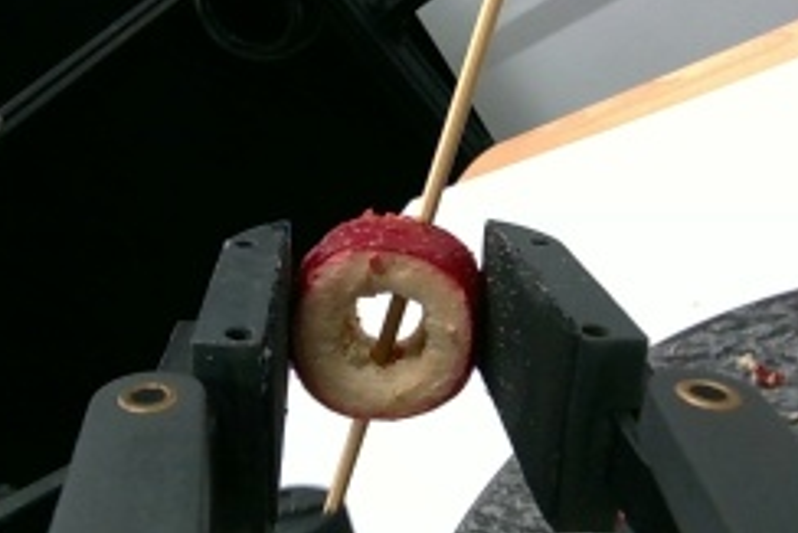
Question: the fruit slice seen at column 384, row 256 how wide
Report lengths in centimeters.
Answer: I'd put it at 2.5 centimeters.

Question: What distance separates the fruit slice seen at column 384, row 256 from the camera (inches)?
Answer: Depth: 3.9 inches.

